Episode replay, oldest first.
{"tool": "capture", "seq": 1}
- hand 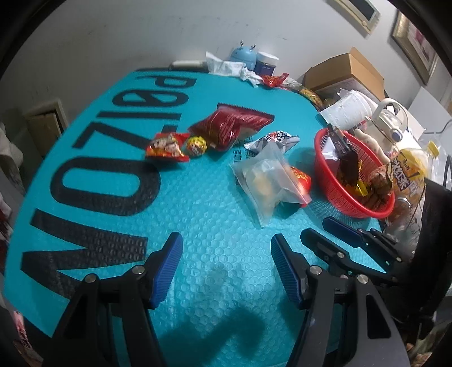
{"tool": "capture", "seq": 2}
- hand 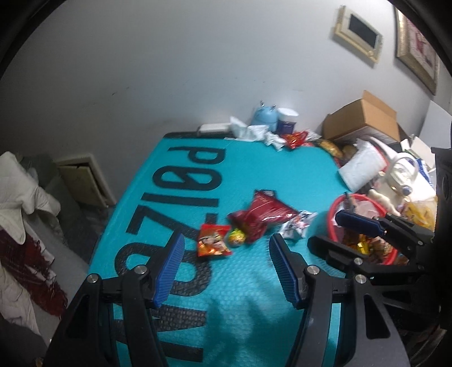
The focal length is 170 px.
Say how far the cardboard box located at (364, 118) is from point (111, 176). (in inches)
43.1 inches

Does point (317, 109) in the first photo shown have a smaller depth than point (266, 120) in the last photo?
Yep

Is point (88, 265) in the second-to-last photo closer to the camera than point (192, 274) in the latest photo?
Yep

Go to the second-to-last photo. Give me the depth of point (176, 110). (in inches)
11.4 inches

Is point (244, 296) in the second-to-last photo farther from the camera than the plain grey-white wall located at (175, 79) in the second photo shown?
Nope

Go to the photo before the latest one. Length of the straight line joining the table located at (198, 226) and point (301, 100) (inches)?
19.0 inches

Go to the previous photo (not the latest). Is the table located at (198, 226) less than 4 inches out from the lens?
Nope

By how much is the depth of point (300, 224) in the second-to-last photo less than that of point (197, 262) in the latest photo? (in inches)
2.5 inches

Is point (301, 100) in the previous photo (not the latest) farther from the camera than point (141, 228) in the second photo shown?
Yep

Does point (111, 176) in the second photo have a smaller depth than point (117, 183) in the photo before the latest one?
Nope

